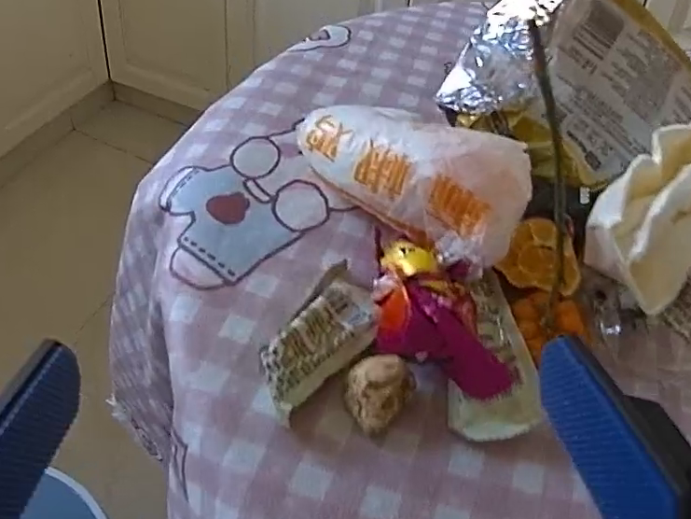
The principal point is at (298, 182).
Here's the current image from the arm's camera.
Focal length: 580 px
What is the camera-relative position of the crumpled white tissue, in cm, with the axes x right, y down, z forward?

(12.7, 1.6, 17.4)

